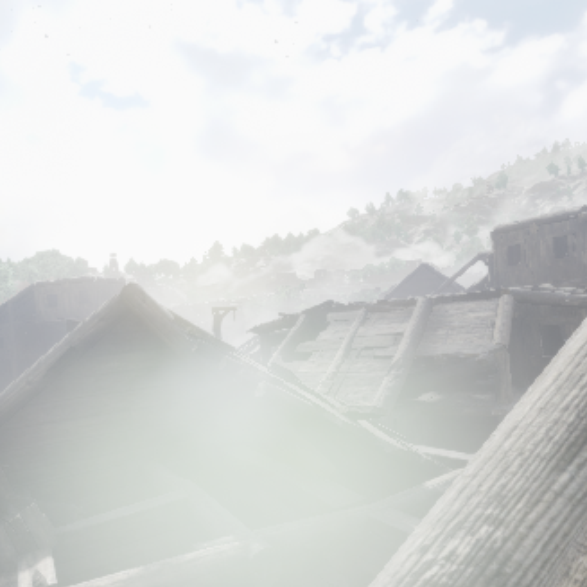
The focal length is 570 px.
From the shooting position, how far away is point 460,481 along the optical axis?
1600 mm

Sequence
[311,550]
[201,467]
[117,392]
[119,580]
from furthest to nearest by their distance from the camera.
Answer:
[201,467]
[117,392]
[311,550]
[119,580]

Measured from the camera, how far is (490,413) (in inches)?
655

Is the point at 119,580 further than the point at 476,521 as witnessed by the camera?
Yes

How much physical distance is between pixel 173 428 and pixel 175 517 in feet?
9.33

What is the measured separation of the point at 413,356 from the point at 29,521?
1269cm

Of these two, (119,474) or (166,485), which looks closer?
(166,485)

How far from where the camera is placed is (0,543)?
6.17 metres

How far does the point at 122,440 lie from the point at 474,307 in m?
12.4

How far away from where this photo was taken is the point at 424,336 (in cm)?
1817

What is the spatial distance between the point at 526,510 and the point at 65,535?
23.2ft

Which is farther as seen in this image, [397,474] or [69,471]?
[397,474]

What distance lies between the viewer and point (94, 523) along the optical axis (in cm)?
713

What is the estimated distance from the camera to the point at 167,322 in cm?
953

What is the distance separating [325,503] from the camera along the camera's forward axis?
24.6ft

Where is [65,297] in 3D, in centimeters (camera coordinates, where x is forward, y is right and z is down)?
(4207, -1754, 44)

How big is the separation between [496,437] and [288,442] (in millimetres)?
7151

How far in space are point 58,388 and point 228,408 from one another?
326 cm

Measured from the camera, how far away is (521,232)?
93.6ft

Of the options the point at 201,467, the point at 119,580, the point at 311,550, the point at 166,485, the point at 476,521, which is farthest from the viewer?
the point at 201,467

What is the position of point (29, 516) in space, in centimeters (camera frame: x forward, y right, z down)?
(643, -320, 272)

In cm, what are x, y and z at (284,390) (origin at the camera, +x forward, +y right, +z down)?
(738, -15, 129)

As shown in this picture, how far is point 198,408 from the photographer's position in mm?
10704
